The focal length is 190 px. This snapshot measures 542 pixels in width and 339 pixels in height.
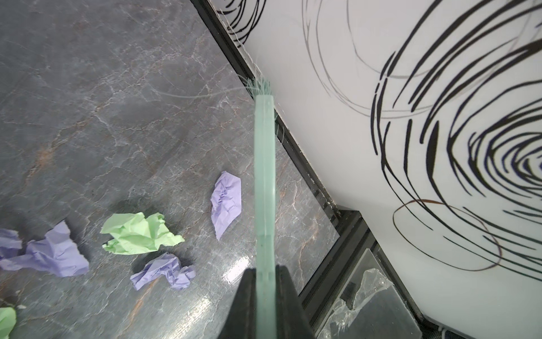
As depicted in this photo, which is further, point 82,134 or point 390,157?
point 390,157

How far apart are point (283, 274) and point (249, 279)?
15 millimetres

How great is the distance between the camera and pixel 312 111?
31.8cm

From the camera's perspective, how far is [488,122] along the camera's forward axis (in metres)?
0.18

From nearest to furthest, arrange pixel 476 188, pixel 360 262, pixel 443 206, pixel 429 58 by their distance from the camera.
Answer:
pixel 429 58
pixel 476 188
pixel 443 206
pixel 360 262

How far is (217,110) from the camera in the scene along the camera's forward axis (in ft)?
0.93

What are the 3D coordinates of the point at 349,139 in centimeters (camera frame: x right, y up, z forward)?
(13.2, 4.3, 29.6)

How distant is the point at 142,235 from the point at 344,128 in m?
0.30

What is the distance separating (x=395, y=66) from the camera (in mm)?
204

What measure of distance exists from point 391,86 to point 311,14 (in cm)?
12.8

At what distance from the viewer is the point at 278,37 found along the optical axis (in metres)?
0.29

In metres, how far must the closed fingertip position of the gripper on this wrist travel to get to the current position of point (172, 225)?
0.18

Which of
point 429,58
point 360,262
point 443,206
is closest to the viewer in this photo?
point 429,58

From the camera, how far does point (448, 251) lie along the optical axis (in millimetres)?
280

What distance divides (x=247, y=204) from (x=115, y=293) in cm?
17.6

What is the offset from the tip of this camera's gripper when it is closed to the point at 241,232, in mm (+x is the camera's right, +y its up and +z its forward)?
(-33, -36, 179)

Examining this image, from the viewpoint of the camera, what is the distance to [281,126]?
370 mm

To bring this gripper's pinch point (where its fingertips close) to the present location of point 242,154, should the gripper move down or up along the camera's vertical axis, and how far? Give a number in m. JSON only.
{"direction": "up", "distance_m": 0.070}

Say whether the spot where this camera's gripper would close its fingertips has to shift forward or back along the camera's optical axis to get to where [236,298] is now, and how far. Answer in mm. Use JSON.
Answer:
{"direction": "back", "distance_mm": 22}

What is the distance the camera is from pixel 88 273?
7.86 inches

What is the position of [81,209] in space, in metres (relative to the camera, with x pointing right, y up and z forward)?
(-0.197, -0.041, 0.204)

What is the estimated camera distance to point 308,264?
1.018 feet

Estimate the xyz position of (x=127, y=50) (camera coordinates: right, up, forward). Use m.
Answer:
(-0.177, 0.143, 0.245)

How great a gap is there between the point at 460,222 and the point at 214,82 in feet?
1.25

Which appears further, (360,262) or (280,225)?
(360,262)

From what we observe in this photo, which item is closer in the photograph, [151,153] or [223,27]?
[151,153]

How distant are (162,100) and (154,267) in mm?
192
